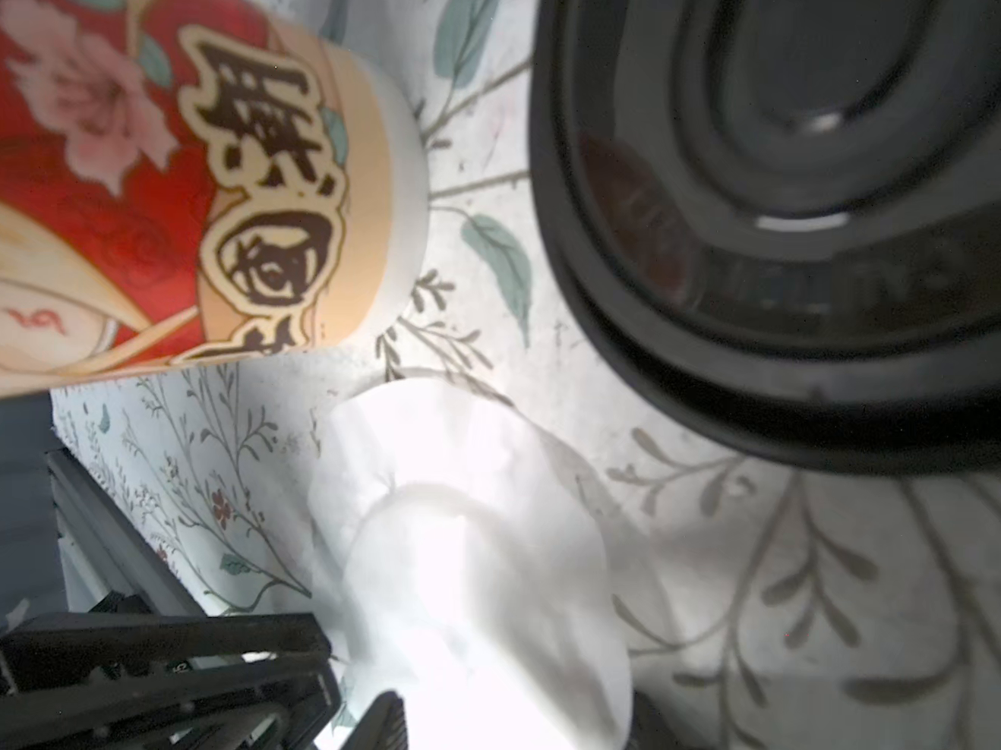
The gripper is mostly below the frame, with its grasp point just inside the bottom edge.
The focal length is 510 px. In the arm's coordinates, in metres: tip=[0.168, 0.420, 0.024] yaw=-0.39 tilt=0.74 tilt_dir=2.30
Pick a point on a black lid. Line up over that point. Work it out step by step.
Black lid: at (907, 212)
Spot straight below the gripper: (558, 690)
Offset right in the image ~ 0.051 m
Offset up in the image ~ 0.076 m
Image right, in the arm's axes = (cos(yaw), sin(yaw)) = (cos(-0.39), sin(-0.39)) = (0.925, -0.380)
Image up, in the arm's axes = (-sin(yaw), cos(yaw)) = (0.380, 0.925)
Move = offset right * image right + offset up * image up = 0.051 * (0.925, -0.380) + 0.076 * (0.380, 0.925) = (0.076, 0.051) m
Goal = tip + move = (0.168, 0.420) + (0.076, 0.051) = (0.244, 0.471) m
Distance to move = sqrt(0.076**2 + 0.051**2) = 0.092 m
Lined up already (within 0.02 m)? 0.092 >= 0.02, so no
